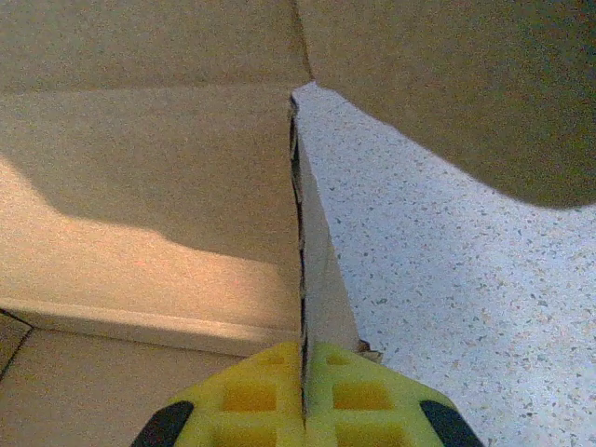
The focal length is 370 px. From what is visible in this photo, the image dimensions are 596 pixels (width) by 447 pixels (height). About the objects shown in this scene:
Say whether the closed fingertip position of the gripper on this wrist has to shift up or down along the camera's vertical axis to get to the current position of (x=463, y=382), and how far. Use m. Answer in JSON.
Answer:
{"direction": "down", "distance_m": 0.059}

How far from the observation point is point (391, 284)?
25.8 cm

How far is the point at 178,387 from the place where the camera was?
250 mm

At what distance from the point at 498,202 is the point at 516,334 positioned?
102 millimetres

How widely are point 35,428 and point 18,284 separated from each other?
4.21 inches

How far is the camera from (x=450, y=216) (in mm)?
278

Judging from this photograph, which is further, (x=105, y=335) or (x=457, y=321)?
(x=105, y=335)

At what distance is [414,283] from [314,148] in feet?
0.518

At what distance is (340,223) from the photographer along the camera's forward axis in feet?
0.964

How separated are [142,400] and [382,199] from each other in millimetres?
231

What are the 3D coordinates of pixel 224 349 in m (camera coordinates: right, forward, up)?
(-0.050, 0.246, -0.083)

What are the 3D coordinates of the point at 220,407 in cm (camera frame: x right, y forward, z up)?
(-1.4, 6.4, -3.2)

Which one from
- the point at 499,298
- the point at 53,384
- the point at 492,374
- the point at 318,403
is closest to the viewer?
the point at 318,403

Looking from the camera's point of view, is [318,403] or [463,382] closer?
[318,403]

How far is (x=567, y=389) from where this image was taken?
0.205 m

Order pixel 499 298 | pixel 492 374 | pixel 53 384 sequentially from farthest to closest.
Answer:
pixel 53 384 > pixel 499 298 > pixel 492 374

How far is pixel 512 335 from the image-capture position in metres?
0.226

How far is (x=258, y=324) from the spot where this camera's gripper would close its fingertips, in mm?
122

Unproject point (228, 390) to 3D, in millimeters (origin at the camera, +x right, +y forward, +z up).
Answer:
(-14, 69, -31)

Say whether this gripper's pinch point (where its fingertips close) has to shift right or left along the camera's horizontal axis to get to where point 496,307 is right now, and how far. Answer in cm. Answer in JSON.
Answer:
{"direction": "right", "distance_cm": 12.8}

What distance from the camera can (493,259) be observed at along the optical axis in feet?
0.834

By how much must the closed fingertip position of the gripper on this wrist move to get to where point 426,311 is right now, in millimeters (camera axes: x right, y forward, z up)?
(84, 151, -22)

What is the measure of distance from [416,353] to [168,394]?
0.169 metres

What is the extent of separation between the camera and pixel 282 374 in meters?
0.073

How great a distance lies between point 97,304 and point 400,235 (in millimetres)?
217

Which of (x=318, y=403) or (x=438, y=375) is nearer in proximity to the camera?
(x=318, y=403)

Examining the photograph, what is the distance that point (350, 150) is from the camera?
13.12 inches
